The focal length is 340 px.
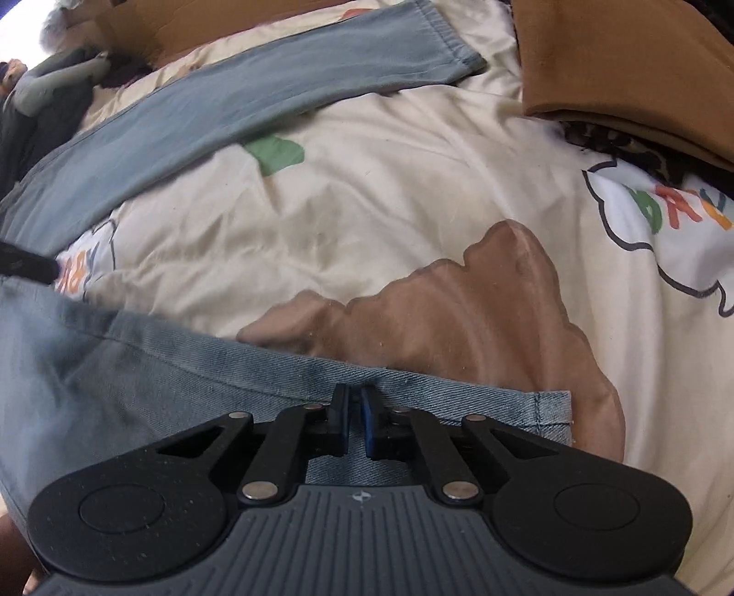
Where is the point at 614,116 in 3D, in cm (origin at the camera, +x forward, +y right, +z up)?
(13.8, 15.1, 11.5)

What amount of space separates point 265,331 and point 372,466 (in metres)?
0.088

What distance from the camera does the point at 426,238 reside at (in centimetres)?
16.4

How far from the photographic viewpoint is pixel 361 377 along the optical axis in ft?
0.513

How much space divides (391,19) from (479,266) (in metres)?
0.343

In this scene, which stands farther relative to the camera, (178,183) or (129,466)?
(178,183)

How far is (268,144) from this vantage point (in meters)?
0.248

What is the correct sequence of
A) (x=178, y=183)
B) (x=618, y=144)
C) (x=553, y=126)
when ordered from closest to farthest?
(x=618, y=144) → (x=553, y=126) → (x=178, y=183)

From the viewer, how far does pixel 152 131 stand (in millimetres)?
312

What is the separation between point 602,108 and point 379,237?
0.159m

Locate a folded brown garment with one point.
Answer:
(619, 68)

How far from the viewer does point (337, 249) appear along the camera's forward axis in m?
0.185

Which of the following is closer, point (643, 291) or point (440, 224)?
point (643, 291)

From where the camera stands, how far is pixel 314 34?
323 millimetres

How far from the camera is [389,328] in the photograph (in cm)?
16.1

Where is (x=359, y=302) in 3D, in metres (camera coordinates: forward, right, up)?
(0.167, -0.002, 0.003)

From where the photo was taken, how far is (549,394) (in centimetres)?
13.2

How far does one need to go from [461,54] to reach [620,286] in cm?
23.6

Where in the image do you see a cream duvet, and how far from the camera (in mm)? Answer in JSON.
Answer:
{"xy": [413, 183], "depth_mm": 185}
